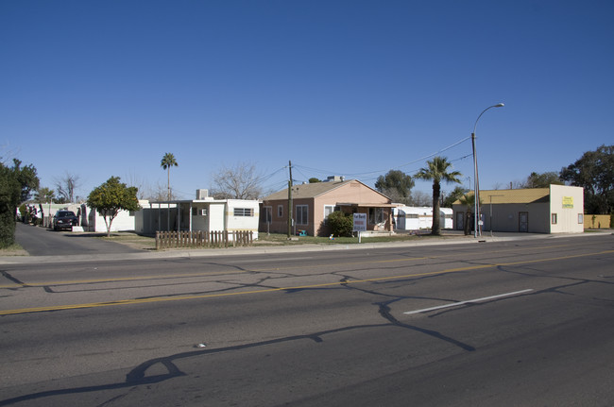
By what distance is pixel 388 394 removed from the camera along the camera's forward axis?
489 centimetres

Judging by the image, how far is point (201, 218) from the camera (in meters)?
30.8

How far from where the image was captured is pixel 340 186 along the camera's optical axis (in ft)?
125

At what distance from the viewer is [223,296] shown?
1016cm

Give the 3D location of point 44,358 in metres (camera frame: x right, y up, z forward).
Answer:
(-3.41, -2.02, 5.89)

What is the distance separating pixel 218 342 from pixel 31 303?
486 centimetres

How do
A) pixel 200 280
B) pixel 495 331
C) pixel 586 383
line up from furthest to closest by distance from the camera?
pixel 200 280 → pixel 495 331 → pixel 586 383

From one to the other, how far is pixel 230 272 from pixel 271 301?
488 centimetres

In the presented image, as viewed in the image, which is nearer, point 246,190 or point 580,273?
point 580,273

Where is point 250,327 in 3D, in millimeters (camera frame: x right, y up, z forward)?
(-941, -2071, 7574)

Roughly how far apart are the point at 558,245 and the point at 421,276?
2016 cm

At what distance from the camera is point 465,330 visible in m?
7.51

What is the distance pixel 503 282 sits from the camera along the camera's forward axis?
12695mm

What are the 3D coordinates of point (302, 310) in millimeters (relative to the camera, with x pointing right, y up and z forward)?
(-84, -2100, 8906)

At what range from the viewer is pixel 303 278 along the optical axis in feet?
43.3

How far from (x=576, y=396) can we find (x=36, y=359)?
6.50 metres

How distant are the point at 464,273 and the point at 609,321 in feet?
21.1

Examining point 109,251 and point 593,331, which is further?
point 109,251

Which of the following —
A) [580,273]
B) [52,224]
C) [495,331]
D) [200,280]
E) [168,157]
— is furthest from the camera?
[168,157]

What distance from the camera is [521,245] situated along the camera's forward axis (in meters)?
28.8

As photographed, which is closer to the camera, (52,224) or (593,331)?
(593,331)

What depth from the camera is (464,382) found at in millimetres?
5246

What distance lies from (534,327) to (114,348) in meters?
6.79
